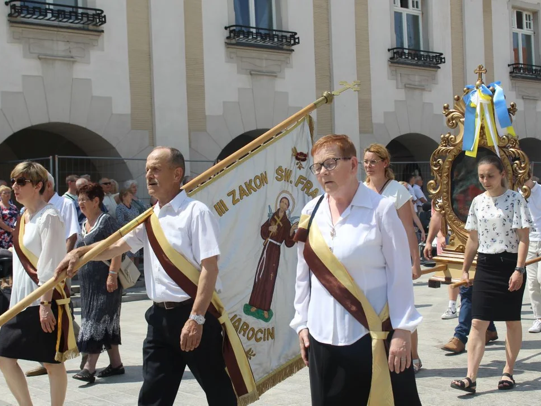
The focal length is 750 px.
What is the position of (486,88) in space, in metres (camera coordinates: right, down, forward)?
(2.20, -1.16, 7.68)

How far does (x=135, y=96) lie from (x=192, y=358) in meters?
11.5

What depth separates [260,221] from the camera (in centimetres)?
521

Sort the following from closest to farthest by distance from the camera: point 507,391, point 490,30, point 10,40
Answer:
point 507,391
point 10,40
point 490,30

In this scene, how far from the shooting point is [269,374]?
5.06 m

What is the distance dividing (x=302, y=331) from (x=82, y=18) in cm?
1182

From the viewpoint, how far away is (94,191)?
684cm

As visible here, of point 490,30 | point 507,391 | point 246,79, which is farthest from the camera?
point 490,30

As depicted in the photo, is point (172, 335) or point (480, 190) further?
point (480, 190)

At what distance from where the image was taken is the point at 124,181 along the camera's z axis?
14821 millimetres

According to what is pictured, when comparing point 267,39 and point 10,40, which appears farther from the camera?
point 267,39

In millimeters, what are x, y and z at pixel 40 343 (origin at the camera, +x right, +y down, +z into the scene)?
(-1534, 933, 4996)

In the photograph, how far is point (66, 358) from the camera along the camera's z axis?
5051 mm

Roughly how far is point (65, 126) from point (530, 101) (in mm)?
13900

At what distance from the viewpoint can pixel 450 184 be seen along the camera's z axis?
328 inches

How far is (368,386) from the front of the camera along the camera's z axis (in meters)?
3.58

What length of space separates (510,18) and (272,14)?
828cm

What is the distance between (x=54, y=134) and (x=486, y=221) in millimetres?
12199

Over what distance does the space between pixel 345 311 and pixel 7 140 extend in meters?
14.1

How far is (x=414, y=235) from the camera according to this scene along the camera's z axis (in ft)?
20.7

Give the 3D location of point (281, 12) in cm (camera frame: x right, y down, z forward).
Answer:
(25, -437, 1720)

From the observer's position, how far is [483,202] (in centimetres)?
624

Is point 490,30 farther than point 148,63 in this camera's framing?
Yes
